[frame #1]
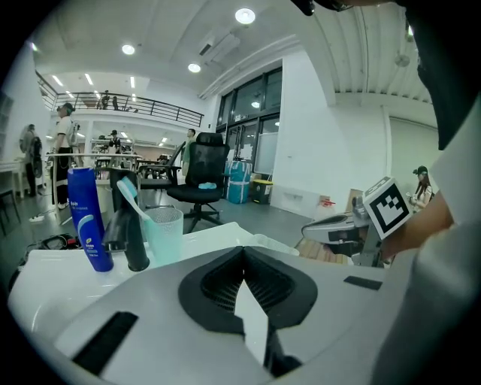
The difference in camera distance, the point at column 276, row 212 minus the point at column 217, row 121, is -2.66 m.
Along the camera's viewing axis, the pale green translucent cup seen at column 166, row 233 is 0.17 m out.
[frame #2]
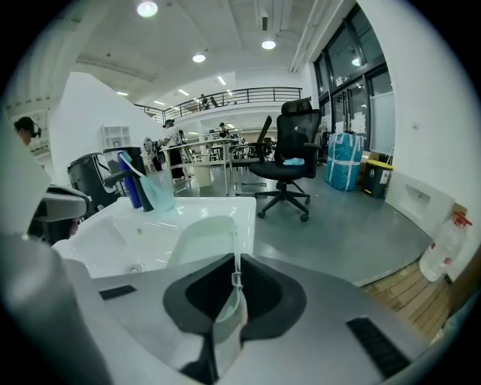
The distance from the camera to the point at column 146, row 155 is 2.95 m.
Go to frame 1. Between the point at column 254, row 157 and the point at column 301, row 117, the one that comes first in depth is the point at column 301, row 117.
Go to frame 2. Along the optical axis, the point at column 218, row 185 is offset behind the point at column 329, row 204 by 0.90 m.
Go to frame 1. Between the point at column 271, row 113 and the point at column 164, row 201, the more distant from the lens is the point at column 271, row 113.
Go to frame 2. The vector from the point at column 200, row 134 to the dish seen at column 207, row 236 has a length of 6.12 m.
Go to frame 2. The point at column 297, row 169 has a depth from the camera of 0.78 m.
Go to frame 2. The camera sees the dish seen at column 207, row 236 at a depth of 0.17 m.
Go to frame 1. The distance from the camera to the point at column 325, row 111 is 1.72 m.
